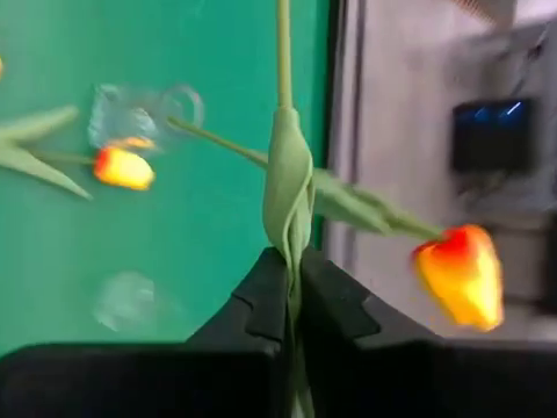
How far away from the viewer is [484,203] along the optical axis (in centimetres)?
296.2

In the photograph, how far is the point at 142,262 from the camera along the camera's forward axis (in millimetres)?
355

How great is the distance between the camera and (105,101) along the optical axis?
318mm

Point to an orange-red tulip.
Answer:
(460, 276)

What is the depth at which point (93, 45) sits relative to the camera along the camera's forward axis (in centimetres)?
30.8

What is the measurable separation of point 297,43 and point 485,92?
2.889 m

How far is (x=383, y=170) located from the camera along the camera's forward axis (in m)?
2.202

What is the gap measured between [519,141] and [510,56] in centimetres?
65.2

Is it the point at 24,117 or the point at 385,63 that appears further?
the point at 385,63

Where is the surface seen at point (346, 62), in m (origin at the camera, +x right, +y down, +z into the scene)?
(0.092, -0.202, 0.525)

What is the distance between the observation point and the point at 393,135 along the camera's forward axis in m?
2.236

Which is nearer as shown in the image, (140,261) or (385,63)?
(140,261)

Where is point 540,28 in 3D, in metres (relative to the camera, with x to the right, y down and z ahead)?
(1.637, -1.133, 2.481)

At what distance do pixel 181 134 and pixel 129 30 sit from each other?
104 millimetres

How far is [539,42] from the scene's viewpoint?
8.235 feet

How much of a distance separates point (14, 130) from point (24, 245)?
0.090m

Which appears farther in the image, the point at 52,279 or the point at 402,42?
the point at 402,42

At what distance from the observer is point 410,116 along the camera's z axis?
233.3 centimetres
